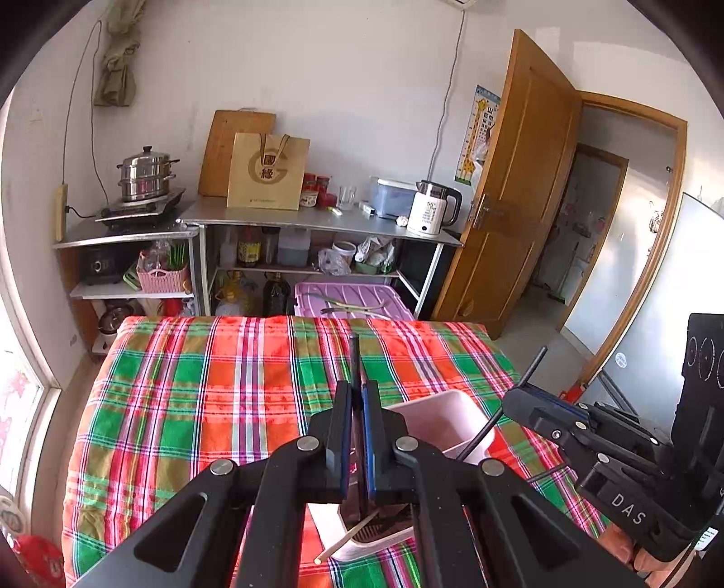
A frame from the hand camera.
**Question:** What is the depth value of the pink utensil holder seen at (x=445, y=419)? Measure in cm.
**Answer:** 24.9 cm.

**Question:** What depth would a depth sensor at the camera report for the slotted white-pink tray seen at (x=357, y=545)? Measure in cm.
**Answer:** 14.1 cm.

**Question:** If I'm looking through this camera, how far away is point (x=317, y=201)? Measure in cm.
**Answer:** 125.4 cm.

